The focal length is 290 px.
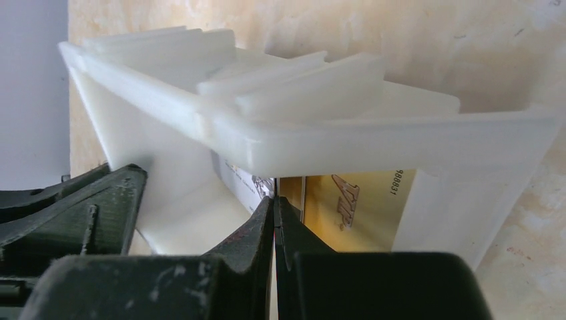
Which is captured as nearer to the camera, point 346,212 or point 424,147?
point 424,147

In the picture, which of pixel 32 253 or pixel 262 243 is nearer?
pixel 262 243

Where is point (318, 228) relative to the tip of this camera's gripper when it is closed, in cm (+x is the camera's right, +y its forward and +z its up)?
(2.3, 0.7, -1.6)

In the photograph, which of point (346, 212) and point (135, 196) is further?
point (135, 196)

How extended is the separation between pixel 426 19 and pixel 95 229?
21.1 cm

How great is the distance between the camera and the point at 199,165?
0.664 feet

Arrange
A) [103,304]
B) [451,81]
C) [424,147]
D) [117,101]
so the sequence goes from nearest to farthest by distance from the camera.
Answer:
[103,304] → [424,147] → [451,81] → [117,101]

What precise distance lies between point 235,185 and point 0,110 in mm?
556

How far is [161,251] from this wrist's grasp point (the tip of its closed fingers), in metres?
0.08

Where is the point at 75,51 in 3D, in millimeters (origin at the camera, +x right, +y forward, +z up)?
(-91, 125, 49)

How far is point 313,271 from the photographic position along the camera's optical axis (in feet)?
0.11

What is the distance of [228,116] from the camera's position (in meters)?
0.07

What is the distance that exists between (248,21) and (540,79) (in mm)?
168

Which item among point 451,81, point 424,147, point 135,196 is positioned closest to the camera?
point 424,147

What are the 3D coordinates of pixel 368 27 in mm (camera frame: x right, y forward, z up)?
(43, 146, 68)

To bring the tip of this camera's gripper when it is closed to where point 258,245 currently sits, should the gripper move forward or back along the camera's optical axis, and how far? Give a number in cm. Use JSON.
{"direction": "back", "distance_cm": 6.4}

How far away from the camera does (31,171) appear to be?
0.57 meters

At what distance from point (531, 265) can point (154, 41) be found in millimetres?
184

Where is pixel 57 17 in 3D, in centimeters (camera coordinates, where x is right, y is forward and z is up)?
(-38.4, 48.5, 24.7)

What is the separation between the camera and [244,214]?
19.0 cm

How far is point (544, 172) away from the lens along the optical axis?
10.8 centimetres

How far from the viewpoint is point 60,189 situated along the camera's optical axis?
0.587ft

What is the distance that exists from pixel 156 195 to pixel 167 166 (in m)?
0.02

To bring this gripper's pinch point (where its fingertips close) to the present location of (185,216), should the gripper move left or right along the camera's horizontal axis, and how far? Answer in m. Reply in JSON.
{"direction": "left", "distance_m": 0.061}

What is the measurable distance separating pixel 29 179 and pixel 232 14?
60.9 cm

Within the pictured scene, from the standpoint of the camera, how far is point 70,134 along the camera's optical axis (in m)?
0.54

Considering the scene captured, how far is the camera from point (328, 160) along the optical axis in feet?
0.23
